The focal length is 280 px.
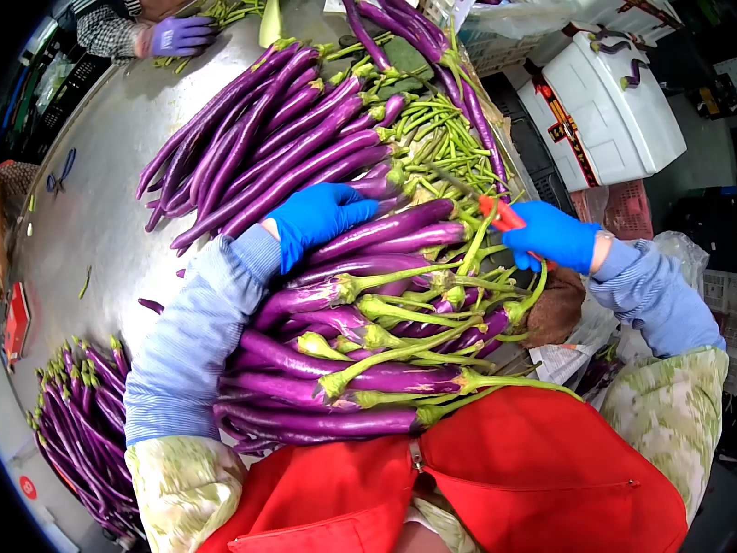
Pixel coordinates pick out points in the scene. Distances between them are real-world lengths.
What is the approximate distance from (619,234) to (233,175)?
6.842ft

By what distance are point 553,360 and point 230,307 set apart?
46.9cm

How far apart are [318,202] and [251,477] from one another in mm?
275

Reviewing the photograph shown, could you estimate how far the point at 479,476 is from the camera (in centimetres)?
14.8

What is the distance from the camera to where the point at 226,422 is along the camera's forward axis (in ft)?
1.187

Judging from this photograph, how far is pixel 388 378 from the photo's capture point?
214mm

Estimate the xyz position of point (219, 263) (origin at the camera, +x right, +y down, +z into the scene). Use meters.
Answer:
(-0.126, -0.011, 0.214)

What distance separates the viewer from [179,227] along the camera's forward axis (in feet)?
1.322

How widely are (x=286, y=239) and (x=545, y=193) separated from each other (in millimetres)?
841

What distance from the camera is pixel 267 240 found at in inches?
9.40

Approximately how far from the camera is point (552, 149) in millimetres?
797

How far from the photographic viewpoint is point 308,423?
0.265 m

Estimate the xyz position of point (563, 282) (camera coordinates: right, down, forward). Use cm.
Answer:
(31.4, 1.1, 37.7)

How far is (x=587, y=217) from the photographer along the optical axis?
3.133ft

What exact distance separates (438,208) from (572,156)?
82.8cm

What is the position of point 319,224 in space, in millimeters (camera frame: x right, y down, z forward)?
(-47, -49, 264)

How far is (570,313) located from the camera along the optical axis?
1.219ft

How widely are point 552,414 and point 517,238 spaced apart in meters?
0.188
